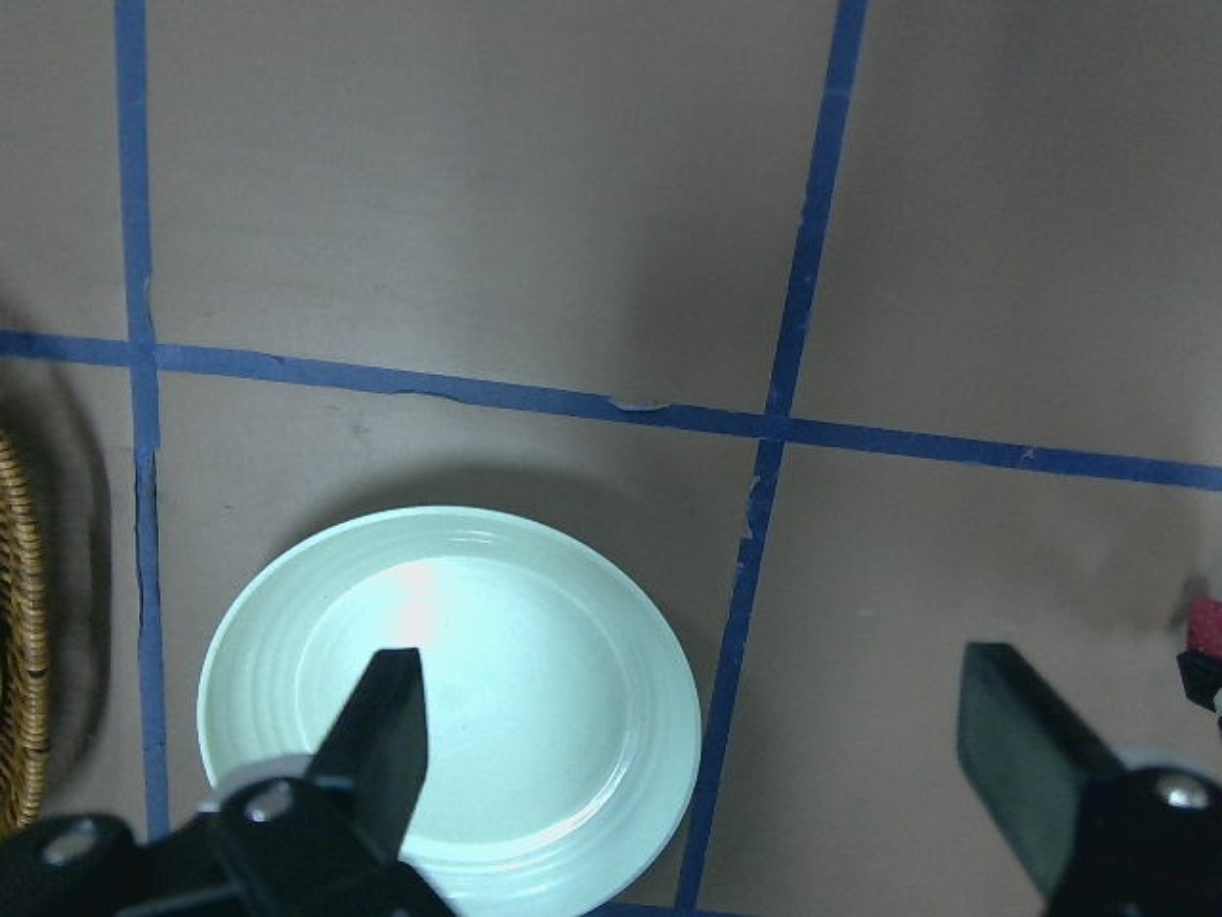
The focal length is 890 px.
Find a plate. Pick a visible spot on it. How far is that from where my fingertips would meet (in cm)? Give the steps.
Where the fingertips would meet: at (690, 672), depth: about 15.9 cm
Plate: at (562, 705), depth: about 36.8 cm
Forward = object depth - fingertip depth = 36.8 - 15.9 = 20.9 cm
Right of the fingertips: about -3.8 cm
Down from the fingertips: about 6.4 cm
Distance = sqrt(forward^2 + right^2 + down^2) = sqrt(20.9^2 + (-3.8)^2 + 6.4^2) = 22.2 cm
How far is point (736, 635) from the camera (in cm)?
36.6
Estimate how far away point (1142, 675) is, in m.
0.374
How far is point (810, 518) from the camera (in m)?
0.351
